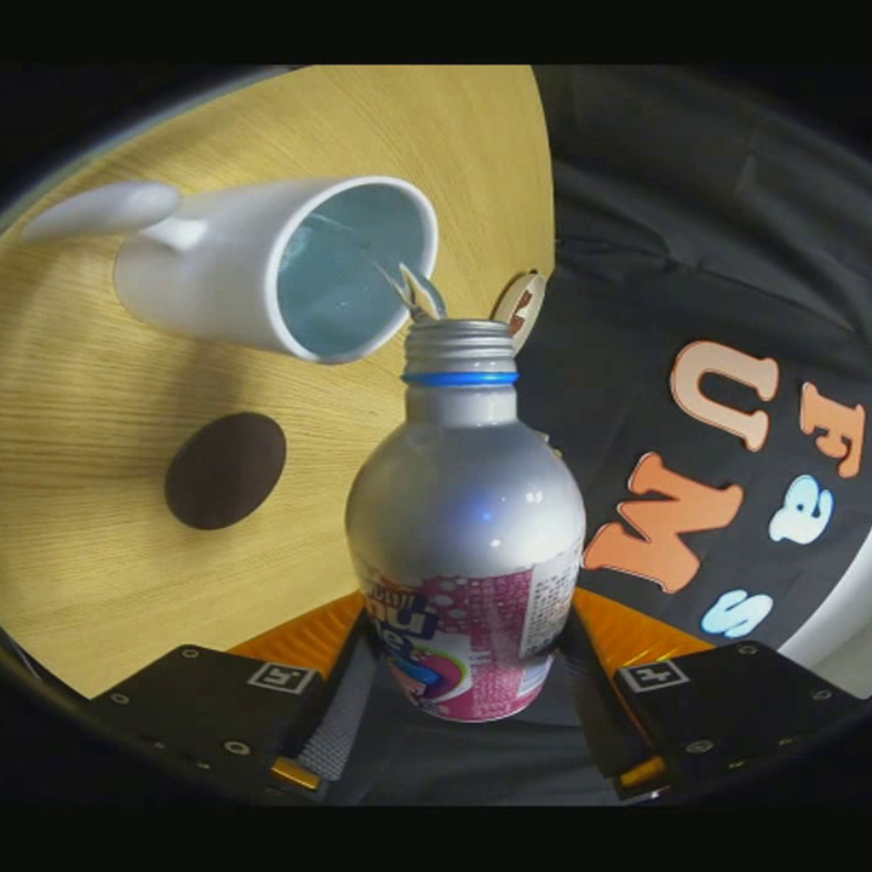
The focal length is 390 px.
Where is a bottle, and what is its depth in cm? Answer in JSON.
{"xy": [466, 522], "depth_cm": 8.3}
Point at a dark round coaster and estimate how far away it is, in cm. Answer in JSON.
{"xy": [224, 470], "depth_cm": 21.5}
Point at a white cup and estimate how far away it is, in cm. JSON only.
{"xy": [246, 270], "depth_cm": 8.2}
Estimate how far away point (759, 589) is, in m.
0.70
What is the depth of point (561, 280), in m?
0.82
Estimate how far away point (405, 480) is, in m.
0.09
